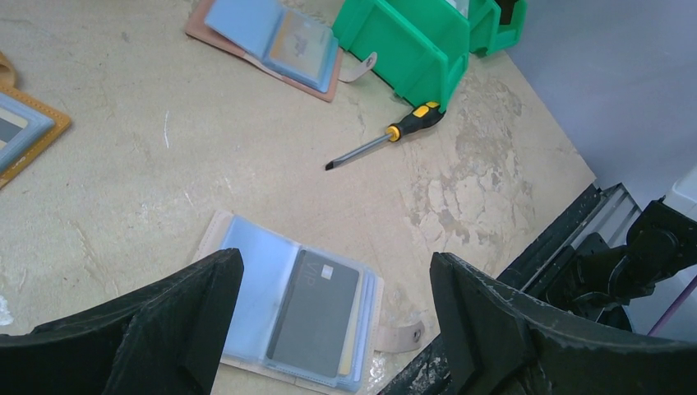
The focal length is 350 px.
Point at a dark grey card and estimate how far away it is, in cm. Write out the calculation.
Position in the image: (306, 345)
Edges: (300, 368), (333, 262)
Apparent size = sqrt((333 - 300)^2 + (368 - 262)^2) = 111 px
Real size ≈ 8.4 cm
Depth = focal length * real size / apparent size = 350 * 8.4 / 111 = 26.5 cm
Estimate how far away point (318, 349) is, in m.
0.26
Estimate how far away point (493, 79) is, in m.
0.60
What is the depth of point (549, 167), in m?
0.57
